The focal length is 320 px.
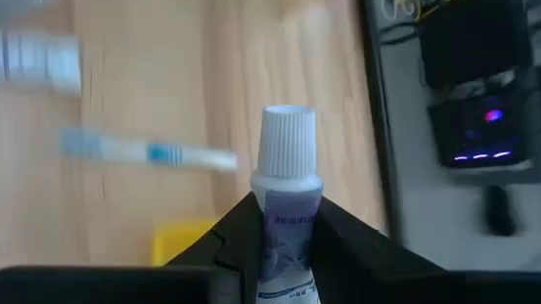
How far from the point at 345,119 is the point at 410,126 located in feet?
6.158

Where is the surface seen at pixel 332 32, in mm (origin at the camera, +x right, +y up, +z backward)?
(87, 168, -449)

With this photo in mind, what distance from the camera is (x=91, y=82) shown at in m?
0.254

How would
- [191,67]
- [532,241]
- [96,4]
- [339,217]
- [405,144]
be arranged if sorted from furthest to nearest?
[532,241] > [405,144] > [191,67] > [96,4] > [339,217]

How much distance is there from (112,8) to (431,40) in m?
2.444

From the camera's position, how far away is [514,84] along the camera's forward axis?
219.6 cm

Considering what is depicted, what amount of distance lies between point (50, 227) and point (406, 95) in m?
2.236

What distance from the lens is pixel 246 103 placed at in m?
0.345

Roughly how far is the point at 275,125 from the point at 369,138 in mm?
407

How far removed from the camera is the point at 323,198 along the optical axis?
97 mm

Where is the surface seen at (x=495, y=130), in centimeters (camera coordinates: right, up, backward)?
(162.9, 15.6, -233.9)

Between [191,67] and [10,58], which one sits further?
[191,67]

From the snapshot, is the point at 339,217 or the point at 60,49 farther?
the point at 60,49

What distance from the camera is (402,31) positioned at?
2060 mm

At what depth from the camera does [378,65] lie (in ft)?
1.575

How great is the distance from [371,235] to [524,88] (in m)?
2.716

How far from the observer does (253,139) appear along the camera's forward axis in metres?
0.345

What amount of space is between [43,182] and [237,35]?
0.769ft

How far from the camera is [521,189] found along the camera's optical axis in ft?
9.315

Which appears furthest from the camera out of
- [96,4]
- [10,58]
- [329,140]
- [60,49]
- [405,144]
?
[405,144]

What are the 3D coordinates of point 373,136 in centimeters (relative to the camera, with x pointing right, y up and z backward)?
(15.1, 2.3, -47.5)

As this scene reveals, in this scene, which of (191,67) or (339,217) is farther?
(191,67)

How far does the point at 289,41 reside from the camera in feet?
1.300
